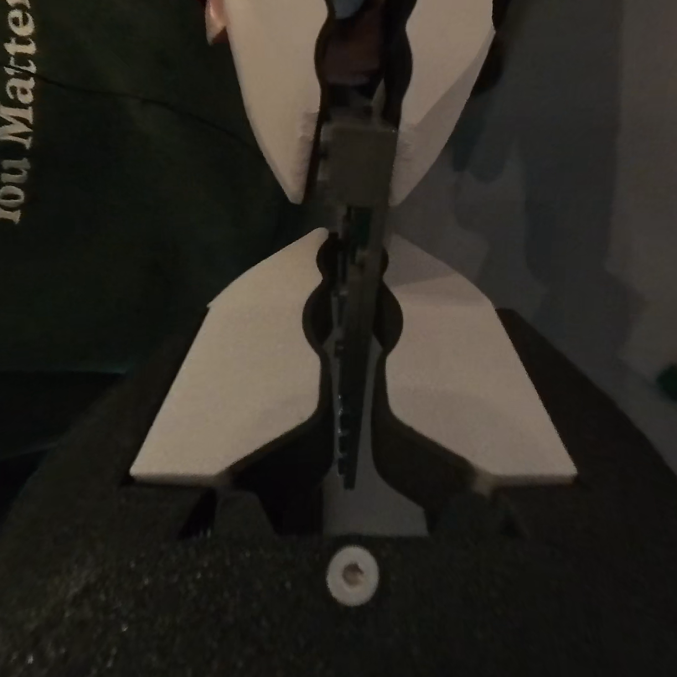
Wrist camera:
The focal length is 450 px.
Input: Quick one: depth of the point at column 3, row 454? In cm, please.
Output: 28.8 centimeters.
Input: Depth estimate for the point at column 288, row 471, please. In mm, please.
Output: 75 millimeters.
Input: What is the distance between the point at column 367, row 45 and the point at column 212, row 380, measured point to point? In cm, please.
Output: 14.3 centimeters.
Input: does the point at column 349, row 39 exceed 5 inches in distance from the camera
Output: Yes.
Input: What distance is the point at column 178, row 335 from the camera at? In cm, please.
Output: 9.0 centimeters.
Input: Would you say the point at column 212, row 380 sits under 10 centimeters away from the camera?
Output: Yes.
